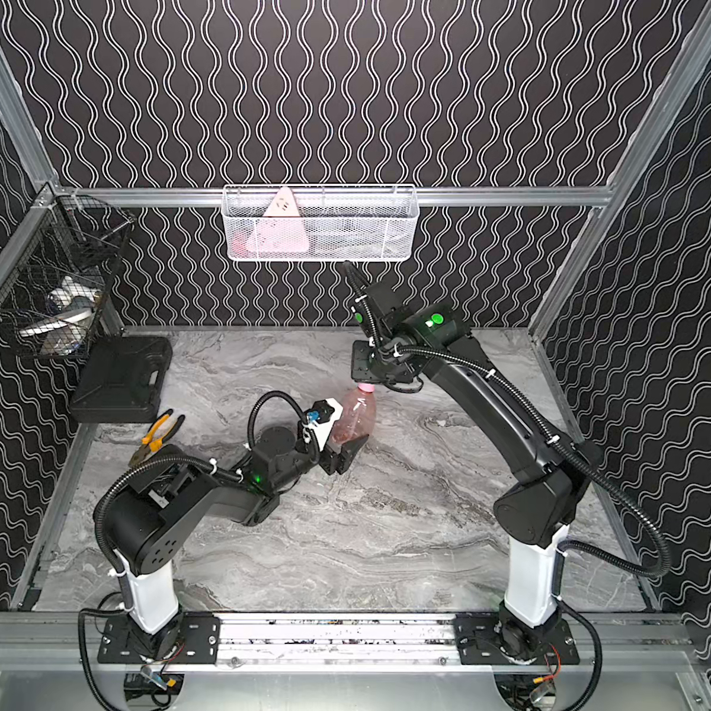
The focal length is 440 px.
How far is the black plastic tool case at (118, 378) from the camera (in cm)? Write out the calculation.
Physical size ~ 19.1 cm
Endpoints: (77, 378), (160, 378)
Size in the image = 160 - 77 = 83 px
Depth = focal length * physical size / size in the image = 440 * 19.1 / 83 = 101.3 cm
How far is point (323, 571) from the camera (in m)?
0.840
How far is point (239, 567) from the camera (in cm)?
84.4
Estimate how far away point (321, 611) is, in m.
0.797
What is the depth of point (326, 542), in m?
0.870
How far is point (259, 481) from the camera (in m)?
0.750
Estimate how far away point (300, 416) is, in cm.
73.3
